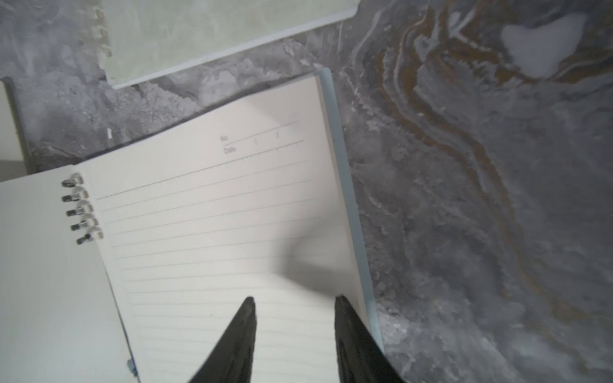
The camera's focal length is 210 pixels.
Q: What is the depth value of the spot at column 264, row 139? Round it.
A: Maybe 11 cm.
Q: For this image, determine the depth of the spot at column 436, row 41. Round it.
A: 8 cm from the camera.
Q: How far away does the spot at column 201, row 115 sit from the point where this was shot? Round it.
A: Its depth is about 12 cm.
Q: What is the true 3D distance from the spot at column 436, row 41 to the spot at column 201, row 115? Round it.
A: I'd say 11 cm.
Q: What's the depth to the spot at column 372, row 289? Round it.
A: It's about 10 cm away.
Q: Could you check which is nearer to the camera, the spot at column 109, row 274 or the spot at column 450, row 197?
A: Looks like the spot at column 450, row 197.
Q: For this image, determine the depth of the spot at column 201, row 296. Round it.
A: 14 cm, roughly.
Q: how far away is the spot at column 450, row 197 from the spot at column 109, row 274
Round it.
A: That's roughly 23 cm.
